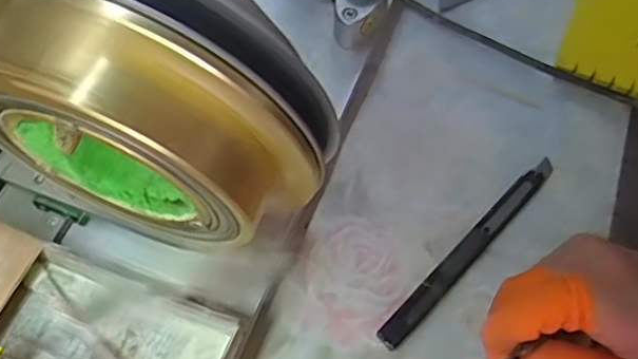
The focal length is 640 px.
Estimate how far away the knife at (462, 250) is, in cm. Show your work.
Opposite edges: (550, 162), (383, 343)
Physical size across the line of sight ≈ 12.7 cm
Apparent size = √((550 - 383)² + (343 - 162)²) = 246 px
Distance from the camera = focal length × physical size / apparent size = 640 × 12.7 / 246 = 33.0 cm
